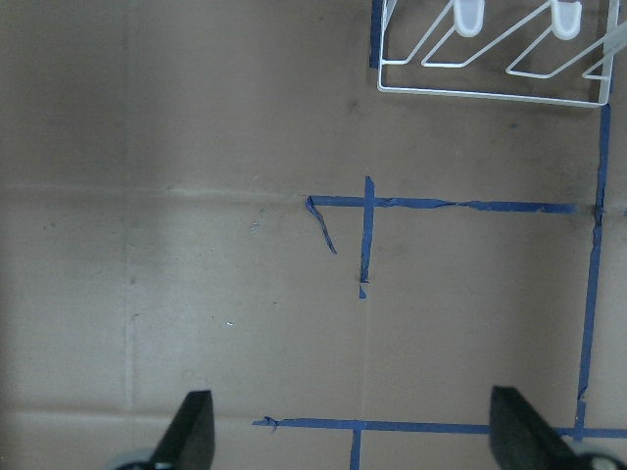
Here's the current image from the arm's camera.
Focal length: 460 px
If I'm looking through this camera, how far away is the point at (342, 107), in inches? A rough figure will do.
about 18 inches
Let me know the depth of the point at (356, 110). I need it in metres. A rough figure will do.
about 0.46 metres
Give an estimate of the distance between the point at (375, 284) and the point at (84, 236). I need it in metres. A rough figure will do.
about 0.31 metres
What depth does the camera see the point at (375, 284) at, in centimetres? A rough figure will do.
about 48 centimetres
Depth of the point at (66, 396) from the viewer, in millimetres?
about 492 millimetres
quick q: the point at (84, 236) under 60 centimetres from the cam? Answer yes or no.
yes
